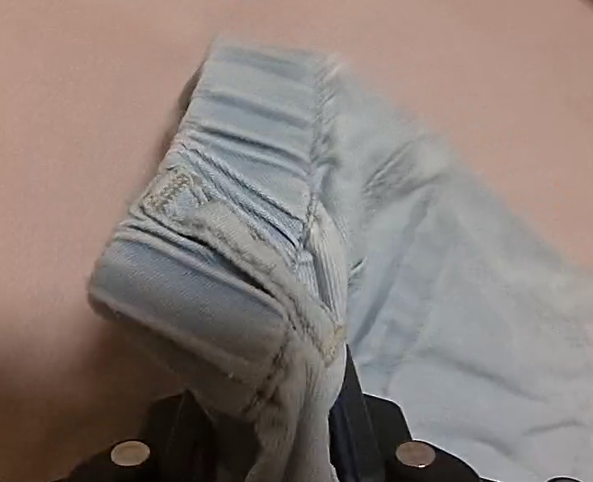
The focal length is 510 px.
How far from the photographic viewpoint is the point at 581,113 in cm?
32.5

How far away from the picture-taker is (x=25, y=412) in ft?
0.388

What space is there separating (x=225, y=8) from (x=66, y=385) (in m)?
0.177

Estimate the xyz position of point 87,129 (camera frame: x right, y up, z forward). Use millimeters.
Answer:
(-73, 38, 162)

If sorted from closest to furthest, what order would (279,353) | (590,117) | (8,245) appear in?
(279,353) < (8,245) < (590,117)

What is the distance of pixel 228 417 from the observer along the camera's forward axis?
0.287 feet

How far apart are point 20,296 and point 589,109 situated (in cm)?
38.9

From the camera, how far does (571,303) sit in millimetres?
205

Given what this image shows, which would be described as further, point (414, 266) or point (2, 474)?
point (414, 266)

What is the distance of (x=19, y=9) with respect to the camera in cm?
17.0

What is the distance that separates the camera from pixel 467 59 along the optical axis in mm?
282

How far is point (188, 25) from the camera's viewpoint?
0.660 feet

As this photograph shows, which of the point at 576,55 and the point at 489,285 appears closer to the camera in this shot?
the point at 489,285

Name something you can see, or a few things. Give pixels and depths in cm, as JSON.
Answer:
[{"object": "pants", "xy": [488, 320], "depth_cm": 18.2}]

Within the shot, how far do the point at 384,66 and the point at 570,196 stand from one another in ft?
0.442

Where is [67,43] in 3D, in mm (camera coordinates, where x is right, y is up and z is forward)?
(-91, 77, 173)

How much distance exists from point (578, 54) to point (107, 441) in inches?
18.04

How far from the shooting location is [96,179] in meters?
0.156
